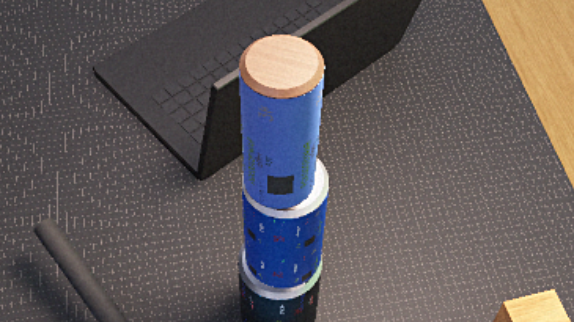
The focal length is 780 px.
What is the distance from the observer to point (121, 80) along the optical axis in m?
0.935

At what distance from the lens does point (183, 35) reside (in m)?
0.980

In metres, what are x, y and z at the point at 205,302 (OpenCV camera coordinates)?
(-0.081, 0.139, 0.786)

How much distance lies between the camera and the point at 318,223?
1.994 feet

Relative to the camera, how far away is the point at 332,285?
799 millimetres

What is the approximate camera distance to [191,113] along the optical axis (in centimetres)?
90.6

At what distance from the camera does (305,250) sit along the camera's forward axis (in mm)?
626

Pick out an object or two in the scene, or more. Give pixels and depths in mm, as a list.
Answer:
- laptop [242, 14]: 1003 mm
- can [280, 118]: 485 mm

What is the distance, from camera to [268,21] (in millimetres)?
998

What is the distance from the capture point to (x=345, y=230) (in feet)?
2.743
